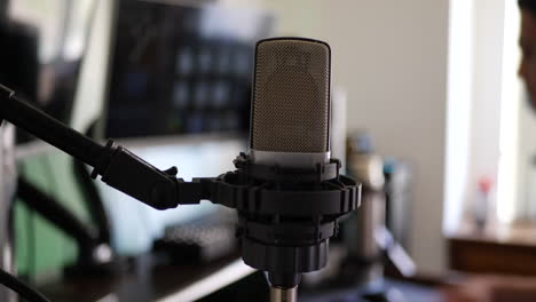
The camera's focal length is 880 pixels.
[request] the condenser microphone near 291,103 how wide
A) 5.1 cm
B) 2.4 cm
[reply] A) 5.1 cm
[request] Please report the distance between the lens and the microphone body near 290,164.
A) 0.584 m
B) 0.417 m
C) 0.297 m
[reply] A) 0.584 m
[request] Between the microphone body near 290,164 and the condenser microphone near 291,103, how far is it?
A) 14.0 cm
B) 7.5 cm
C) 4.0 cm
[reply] C) 4.0 cm
